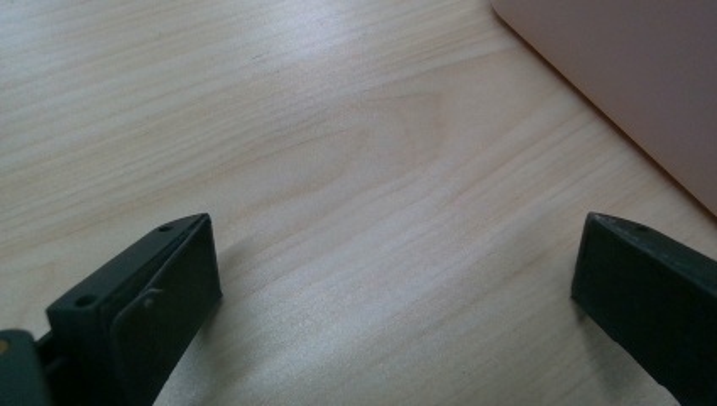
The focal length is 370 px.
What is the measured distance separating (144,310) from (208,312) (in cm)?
2.9

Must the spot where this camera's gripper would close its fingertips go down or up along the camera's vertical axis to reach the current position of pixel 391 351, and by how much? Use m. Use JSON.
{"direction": "down", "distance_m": 0.030}

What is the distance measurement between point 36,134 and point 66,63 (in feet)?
0.106

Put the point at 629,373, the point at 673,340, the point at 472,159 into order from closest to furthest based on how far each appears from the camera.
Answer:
1. the point at 673,340
2. the point at 629,373
3. the point at 472,159

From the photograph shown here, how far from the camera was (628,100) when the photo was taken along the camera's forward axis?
112mm

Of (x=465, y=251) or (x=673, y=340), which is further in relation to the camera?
(x=465, y=251)

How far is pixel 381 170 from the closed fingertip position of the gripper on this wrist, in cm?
1.8

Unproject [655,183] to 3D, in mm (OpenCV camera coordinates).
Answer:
(92, -6, 113)

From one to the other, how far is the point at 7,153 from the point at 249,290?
0.094 meters

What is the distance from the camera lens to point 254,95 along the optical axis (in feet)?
0.421

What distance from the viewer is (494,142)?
0.394 feet

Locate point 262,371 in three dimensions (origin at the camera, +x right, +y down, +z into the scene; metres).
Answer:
(-0.024, 0.041, 0.090)

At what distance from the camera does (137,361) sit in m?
0.059

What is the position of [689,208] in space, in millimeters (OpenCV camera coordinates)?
(99, 2, 109)

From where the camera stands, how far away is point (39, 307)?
0.314ft

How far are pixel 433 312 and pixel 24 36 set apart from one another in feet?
0.590

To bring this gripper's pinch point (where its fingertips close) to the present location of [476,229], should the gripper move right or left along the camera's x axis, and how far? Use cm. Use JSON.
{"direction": "right", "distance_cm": 2.4}

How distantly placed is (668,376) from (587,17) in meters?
0.100

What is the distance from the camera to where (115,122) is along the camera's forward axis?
0.402ft

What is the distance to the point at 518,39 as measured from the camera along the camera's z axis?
0.463ft

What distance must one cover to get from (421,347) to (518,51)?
0.373ft

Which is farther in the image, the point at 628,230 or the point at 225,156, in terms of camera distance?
the point at 225,156

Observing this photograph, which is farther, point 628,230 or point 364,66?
point 364,66

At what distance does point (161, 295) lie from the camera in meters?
0.065

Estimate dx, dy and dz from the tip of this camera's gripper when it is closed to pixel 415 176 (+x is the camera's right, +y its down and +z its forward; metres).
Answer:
(0.008, -0.016, 0.001)

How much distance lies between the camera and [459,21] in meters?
0.146

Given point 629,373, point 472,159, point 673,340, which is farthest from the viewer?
point 472,159
